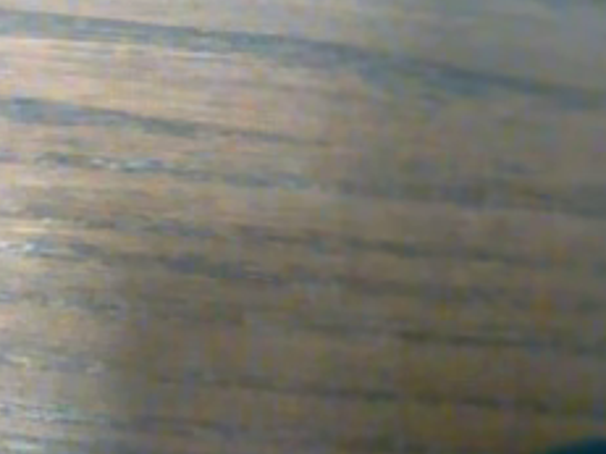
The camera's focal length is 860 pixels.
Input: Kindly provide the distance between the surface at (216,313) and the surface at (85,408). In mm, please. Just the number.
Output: 19
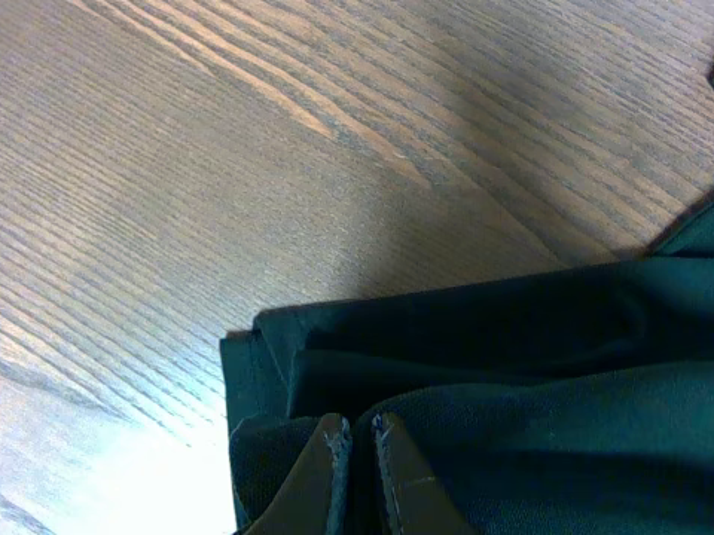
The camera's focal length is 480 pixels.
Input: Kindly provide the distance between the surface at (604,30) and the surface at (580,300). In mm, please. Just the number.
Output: 162
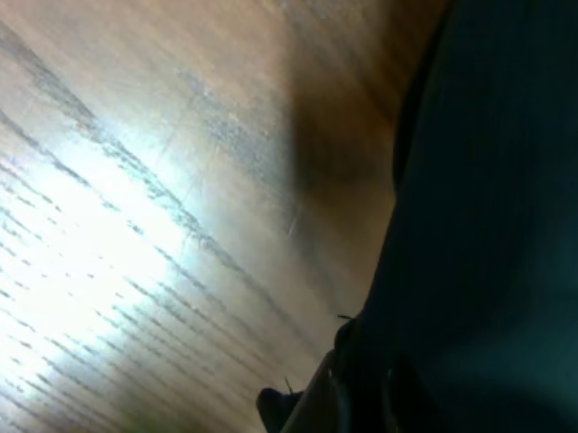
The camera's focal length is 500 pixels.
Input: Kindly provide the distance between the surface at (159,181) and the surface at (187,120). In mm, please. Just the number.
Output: 23
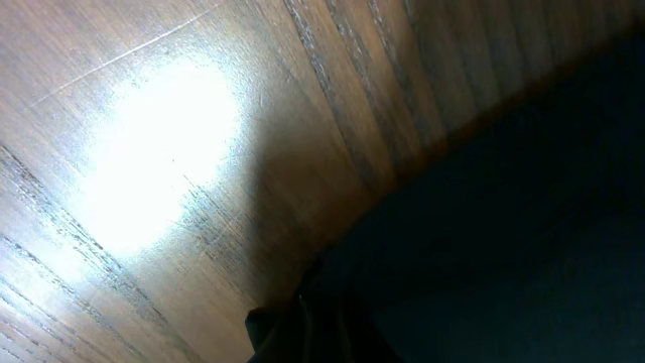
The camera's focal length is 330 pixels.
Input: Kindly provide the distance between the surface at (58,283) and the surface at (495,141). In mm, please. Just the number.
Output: 123
